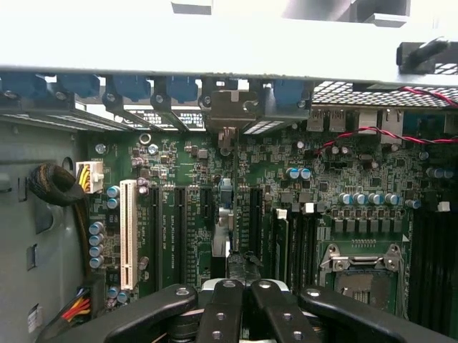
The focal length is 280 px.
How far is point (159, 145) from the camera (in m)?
0.229
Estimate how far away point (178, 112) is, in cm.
13.1
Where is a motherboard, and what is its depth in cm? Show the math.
Location: (317, 212)
Endpoints: (90, 206), (414, 215)
Size in pixels = sqrt((414 - 90)**2 + (215 - 206)**2) = 324 px
Real size ~ 27.4 cm
Depth = focal length * real size / size in pixels = 280 * 27.4 / 324 = 23.7 cm
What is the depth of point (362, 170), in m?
0.238
